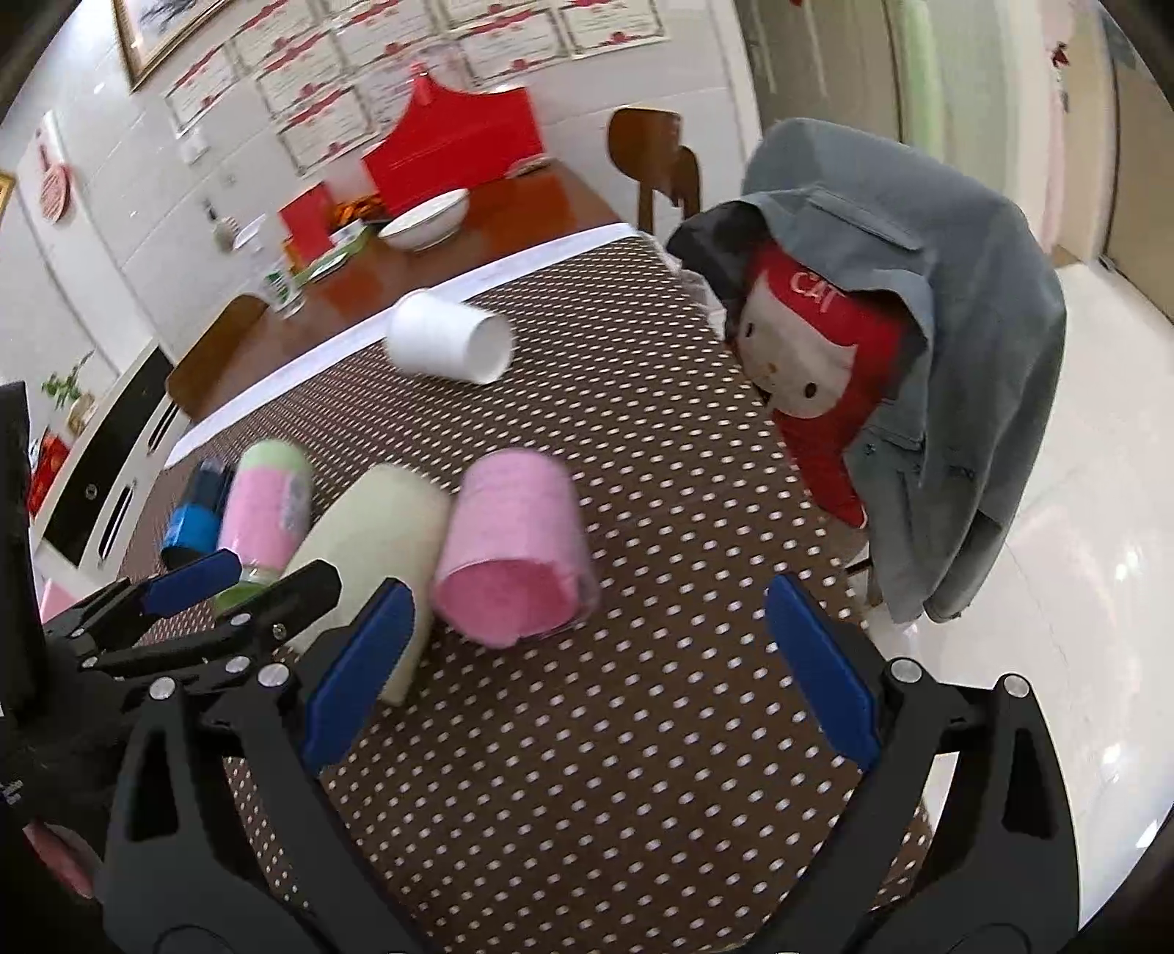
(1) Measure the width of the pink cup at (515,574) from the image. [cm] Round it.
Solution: The pink cup at (515,574) measures 6 cm across.
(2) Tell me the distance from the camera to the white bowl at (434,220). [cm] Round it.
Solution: Measured from the camera, the white bowl at (434,220) is 62 cm away.
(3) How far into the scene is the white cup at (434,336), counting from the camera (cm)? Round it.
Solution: The z-distance from the camera to the white cup at (434,336) is 31 cm.
